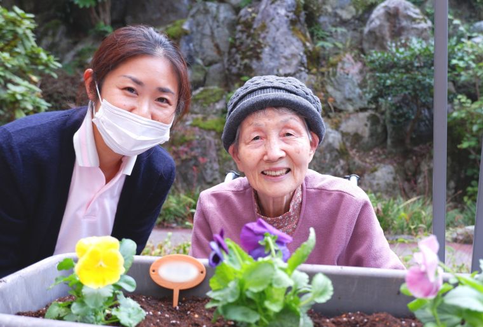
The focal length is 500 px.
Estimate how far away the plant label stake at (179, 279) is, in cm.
108.4
